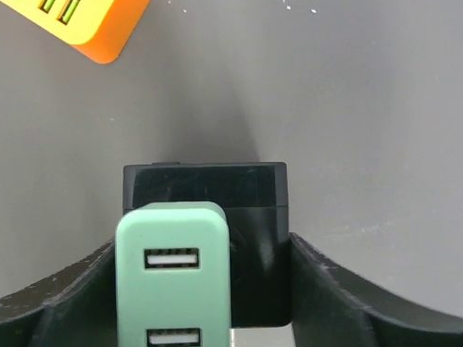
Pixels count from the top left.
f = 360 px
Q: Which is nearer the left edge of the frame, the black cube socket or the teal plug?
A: the teal plug
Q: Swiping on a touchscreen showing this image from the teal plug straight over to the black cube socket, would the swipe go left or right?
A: right
